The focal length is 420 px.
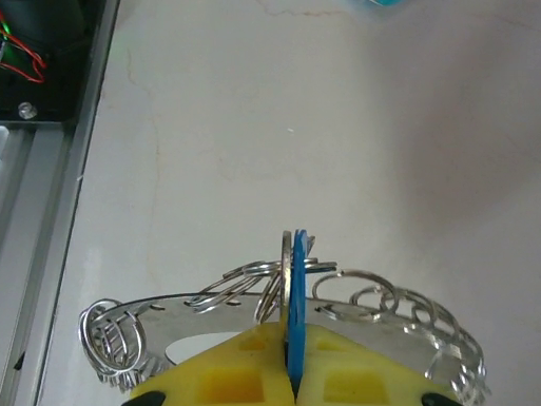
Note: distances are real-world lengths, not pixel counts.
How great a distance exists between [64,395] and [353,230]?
218 mm

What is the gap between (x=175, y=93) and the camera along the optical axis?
1.209ft

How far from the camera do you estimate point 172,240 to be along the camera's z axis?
11.84 inches

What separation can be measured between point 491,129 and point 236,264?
0.895 feet

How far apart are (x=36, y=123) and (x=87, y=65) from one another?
0.231ft

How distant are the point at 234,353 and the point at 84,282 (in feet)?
0.778

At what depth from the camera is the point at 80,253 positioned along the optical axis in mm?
291

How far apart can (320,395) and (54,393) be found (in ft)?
0.796

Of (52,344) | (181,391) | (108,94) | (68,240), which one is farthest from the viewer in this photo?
(108,94)

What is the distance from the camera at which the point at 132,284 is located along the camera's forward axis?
0.283m

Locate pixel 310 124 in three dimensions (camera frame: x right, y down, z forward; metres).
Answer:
(0.036, -0.069, 0.364)

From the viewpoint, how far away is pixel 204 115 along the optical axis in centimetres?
35.9

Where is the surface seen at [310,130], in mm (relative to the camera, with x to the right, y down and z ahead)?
(35, -64, 361)

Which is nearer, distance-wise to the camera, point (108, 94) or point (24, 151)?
point (24, 151)

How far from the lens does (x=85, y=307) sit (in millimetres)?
274

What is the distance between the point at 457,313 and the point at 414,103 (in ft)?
0.655

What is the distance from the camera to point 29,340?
26.2 centimetres

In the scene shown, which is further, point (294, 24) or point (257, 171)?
point (294, 24)

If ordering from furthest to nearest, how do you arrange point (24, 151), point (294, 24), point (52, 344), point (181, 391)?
1. point (294, 24)
2. point (24, 151)
3. point (52, 344)
4. point (181, 391)

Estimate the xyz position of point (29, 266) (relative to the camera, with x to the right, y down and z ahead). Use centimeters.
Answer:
(-16.2, 4.3, 28.4)

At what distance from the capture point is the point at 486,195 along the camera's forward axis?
34.3 centimetres

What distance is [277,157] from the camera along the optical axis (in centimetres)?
34.4

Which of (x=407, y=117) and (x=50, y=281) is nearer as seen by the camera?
(x=50, y=281)
